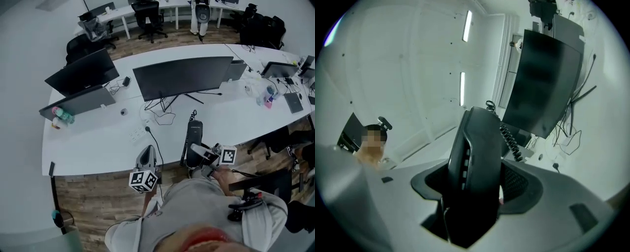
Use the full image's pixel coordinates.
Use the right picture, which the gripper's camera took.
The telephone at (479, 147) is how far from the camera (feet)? 0.3 feet
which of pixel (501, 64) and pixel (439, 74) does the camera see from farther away pixel (501, 64)
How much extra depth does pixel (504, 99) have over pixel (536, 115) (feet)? 10.1 feet
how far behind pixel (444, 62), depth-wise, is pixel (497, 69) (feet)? 1.7 feet
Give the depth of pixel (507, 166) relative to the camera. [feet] 0.3 feet
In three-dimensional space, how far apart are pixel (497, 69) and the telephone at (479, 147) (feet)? 10.8 feet
